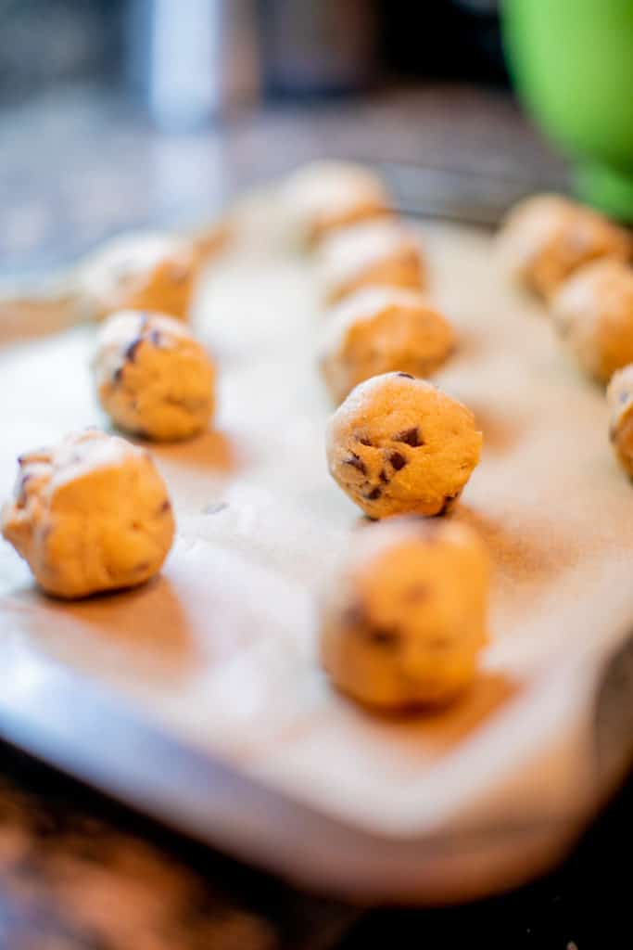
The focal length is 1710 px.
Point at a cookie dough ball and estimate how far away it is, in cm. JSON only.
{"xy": [408, 615], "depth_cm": 35.1}
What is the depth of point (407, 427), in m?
0.428
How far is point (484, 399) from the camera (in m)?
0.507
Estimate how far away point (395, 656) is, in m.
0.349
